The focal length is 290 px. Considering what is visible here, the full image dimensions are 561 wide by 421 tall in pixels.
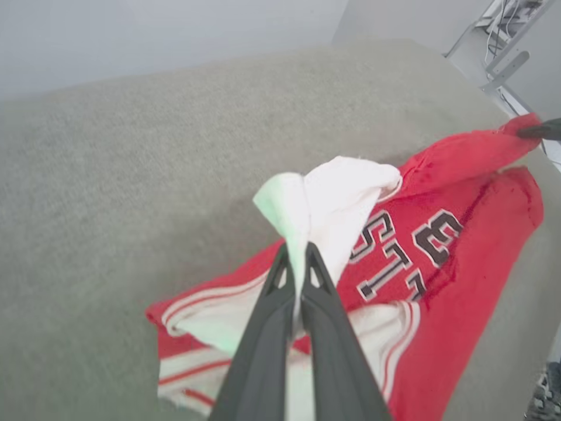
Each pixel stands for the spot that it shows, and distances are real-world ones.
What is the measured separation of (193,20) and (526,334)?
549 millimetres

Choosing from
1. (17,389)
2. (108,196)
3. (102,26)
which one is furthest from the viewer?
(102,26)

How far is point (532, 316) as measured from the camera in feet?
0.95

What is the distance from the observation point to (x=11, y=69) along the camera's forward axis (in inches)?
12.63

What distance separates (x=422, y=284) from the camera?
25.8 centimetres

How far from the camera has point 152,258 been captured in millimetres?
220

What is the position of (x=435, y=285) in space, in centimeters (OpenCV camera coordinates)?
(14.6, 7.0, 26.0)

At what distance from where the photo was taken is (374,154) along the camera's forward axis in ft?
1.13

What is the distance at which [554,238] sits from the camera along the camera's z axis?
36.6 centimetres

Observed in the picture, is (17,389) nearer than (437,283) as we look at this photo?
Yes

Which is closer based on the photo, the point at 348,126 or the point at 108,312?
the point at 108,312

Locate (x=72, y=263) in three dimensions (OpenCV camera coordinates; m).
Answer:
(-0.145, 0.037, 0.208)

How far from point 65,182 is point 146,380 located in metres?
0.17

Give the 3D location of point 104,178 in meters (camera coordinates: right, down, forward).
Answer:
(-0.149, -0.027, 0.251)

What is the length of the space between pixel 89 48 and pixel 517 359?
1.906ft

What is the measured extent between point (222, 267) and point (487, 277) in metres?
0.26

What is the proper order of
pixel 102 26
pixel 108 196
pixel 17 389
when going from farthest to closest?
pixel 102 26 > pixel 108 196 > pixel 17 389

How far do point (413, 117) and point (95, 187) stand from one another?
1.342ft

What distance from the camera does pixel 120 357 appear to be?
0.18m

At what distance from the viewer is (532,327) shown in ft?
0.93

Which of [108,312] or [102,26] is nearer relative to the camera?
[108,312]

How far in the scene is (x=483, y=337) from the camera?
257 mm

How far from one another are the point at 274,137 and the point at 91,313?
0.751 feet
